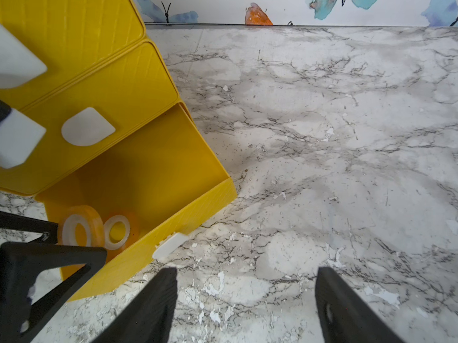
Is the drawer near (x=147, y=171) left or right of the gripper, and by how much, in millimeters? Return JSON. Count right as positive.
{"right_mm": -134}
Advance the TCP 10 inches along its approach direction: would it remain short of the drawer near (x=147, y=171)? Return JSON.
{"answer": false}
